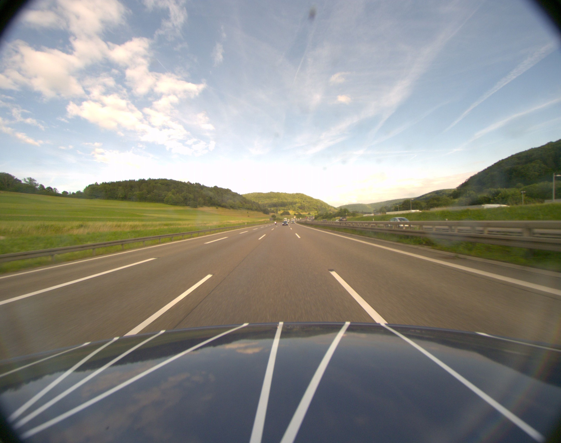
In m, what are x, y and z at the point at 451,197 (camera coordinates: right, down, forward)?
(68.58, -10.57, 79.65)

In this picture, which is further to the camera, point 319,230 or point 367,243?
point 319,230

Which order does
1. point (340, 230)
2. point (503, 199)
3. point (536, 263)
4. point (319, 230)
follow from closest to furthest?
point (536, 263), point (340, 230), point (319, 230), point (503, 199)

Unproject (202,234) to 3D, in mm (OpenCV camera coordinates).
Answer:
(-11420, 1489, 28354)

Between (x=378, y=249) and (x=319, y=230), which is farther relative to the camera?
(x=319, y=230)

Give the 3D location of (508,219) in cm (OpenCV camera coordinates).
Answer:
(2786, -53, 2417)

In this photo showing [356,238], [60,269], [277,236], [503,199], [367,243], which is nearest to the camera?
[60,269]

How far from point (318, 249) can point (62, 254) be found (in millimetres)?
12847

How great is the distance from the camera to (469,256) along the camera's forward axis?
7186mm

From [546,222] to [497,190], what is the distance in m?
70.6

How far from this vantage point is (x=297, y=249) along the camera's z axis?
445 inches

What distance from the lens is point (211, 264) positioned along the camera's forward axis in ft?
25.8

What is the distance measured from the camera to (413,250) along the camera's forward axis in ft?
30.7

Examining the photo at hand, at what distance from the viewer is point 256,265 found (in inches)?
294

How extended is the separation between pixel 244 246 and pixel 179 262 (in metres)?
5.16

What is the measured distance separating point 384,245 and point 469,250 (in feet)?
13.8

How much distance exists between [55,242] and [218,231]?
63.3 feet

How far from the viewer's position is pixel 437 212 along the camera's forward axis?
37085 millimetres

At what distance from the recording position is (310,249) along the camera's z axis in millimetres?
10904

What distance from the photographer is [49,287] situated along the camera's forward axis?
5804 millimetres

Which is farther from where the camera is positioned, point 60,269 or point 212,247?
point 212,247

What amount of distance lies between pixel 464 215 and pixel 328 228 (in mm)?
22104

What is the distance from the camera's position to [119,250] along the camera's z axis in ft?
47.8
